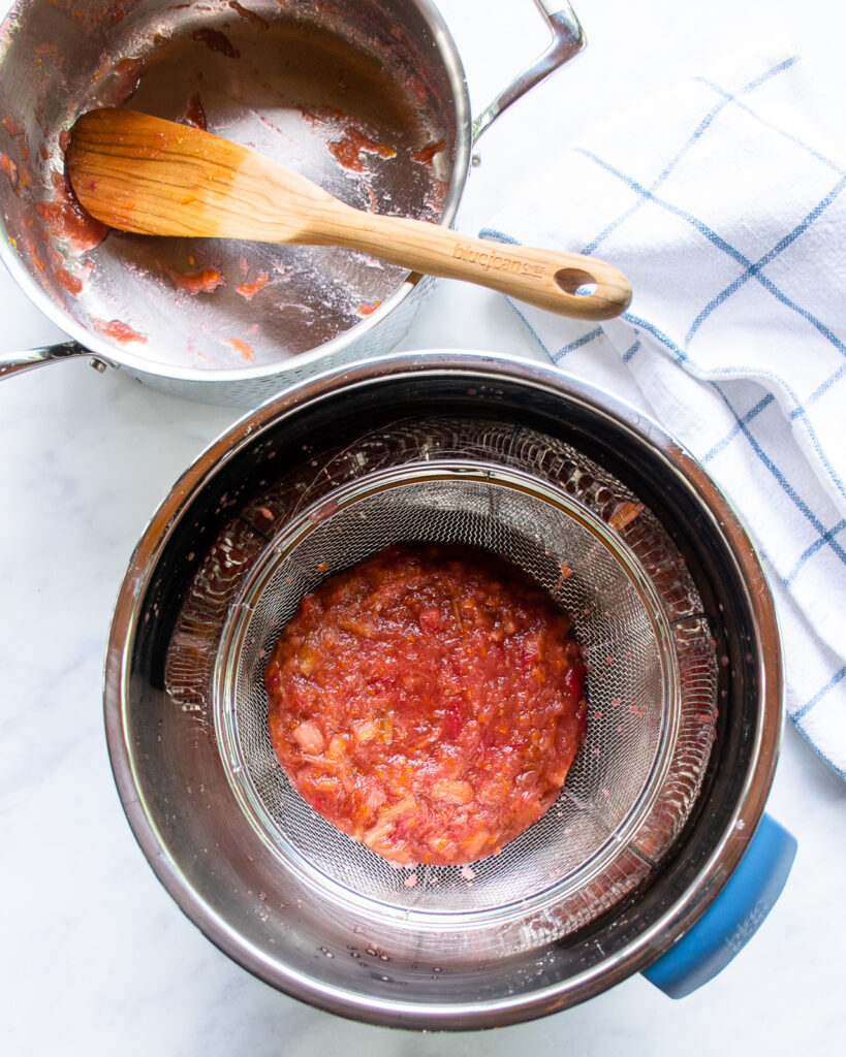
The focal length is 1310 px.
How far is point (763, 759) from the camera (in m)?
0.554
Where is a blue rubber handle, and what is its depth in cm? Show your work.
Location: (729, 915)
Opposite edges: (668, 993), (789, 834)
Size in pixels = √((789 − 668)² + (993 − 834)²) = 200 px
Actual size ≈ 8.6 cm
Depth = focal length × actual size / size in pixels = 1310 × 8.6 / 200 = 56.3 cm
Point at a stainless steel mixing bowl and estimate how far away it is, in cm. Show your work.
Location: (301, 890)
Opposite edges: (168, 499), (733, 949)
Size in pixels = √((733 − 168)² + (949 − 499)²) = 722 px
Actual size ≈ 32.2 cm
Depth = focal length × actual size / size in pixels = 1310 × 32.2 / 722 = 58.4 cm
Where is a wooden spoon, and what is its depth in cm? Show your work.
Location: (299, 210)
Opposite edges: (65, 155), (628, 302)
Size in pixels = √((628 − 65)² + (302 − 155)²) = 582 px
Actual size ≈ 28.6 cm
Depth = focal length × actual size / size in pixels = 1310 × 28.6 / 582 = 64.4 cm
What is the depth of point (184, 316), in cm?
68.8
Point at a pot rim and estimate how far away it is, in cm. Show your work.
Location: (727, 831)
Opposite edges: (236, 424), (664, 948)
Size in pixels = √((664 − 236)² + (948 − 424)²) = 677 px
Actual size ≈ 28.8 cm
Depth = focal length × actual size / size in pixels = 1310 × 28.8 / 677 = 55.7 cm
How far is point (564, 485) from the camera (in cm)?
63.4
